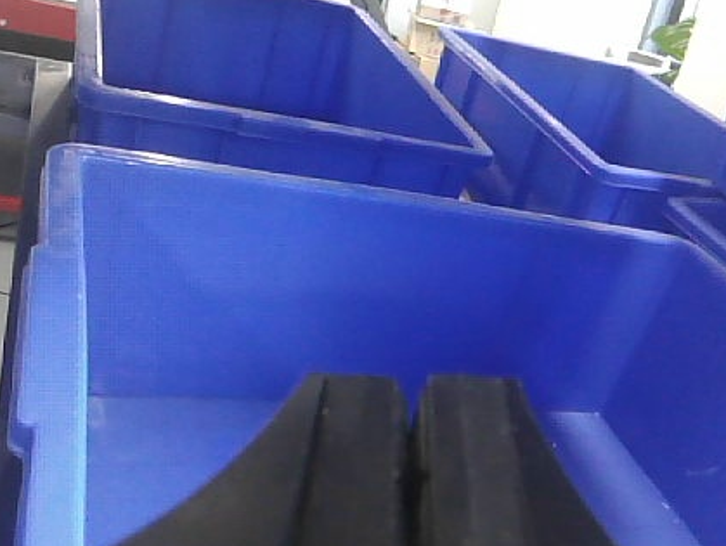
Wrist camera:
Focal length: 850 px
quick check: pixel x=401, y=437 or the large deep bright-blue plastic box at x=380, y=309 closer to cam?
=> pixel x=401, y=437
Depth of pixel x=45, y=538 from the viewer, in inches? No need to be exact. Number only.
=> 10
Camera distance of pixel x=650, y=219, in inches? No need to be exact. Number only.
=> 30
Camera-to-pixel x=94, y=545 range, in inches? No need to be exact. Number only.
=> 19
